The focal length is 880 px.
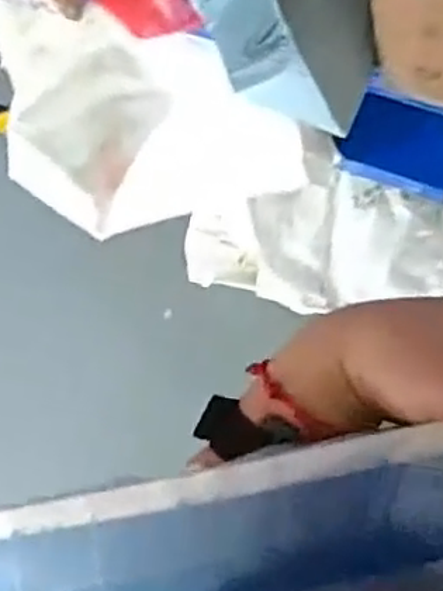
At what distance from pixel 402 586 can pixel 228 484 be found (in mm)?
81

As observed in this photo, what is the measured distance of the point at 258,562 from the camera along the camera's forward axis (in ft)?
1.19

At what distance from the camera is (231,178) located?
132.3 cm

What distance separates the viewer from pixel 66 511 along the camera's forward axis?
0.36 meters

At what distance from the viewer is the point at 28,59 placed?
1.04 meters

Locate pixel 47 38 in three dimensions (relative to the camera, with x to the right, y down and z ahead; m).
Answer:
(-0.190, -0.281, 1.016)

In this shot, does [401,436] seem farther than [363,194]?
No

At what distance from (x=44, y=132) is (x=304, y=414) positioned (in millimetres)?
750

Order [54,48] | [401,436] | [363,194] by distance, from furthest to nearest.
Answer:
[363,194] > [54,48] > [401,436]

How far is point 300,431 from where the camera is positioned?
1.189 ft

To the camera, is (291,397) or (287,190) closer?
(291,397)

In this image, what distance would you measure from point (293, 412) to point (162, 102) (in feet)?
2.36

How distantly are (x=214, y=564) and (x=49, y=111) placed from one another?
2.445 ft

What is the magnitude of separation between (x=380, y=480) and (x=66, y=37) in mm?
803

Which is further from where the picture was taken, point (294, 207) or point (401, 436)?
point (294, 207)

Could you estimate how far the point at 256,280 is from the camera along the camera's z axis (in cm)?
135.2

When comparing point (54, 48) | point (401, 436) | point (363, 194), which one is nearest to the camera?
point (401, 436)

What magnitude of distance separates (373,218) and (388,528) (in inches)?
38.07

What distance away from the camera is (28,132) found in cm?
104.0

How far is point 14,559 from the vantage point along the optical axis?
0.37 meters

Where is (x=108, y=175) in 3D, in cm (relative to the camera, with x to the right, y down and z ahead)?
(-14.1, -15.1, 114.9)

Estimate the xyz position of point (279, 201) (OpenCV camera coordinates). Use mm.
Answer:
(86, -134, 1287)

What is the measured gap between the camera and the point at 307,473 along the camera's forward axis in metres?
0.33
